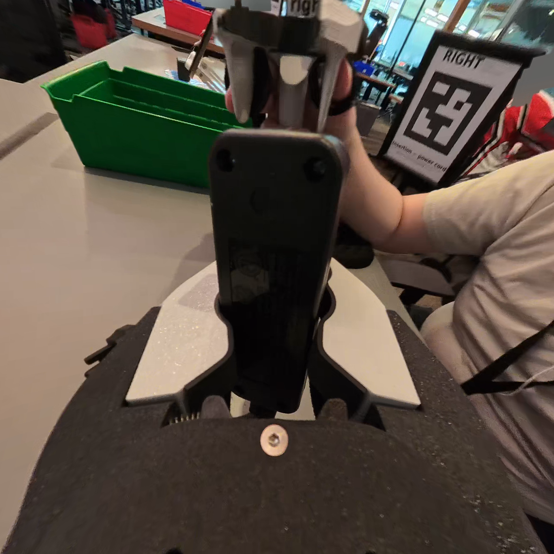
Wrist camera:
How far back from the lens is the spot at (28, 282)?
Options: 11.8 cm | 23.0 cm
23.0 cm

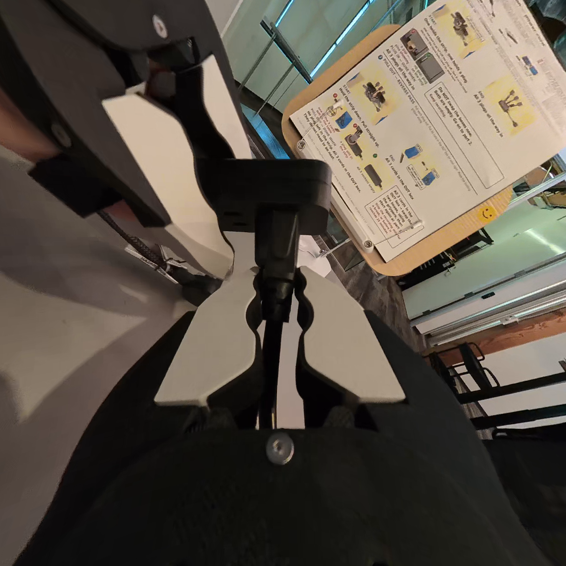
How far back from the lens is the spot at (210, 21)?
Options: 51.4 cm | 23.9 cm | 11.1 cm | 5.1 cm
11.1 cm

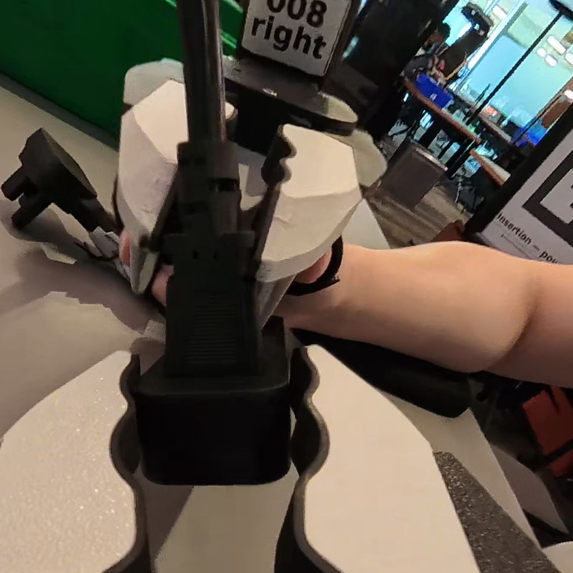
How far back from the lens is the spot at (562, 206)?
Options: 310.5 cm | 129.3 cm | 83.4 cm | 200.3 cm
83.4 cm

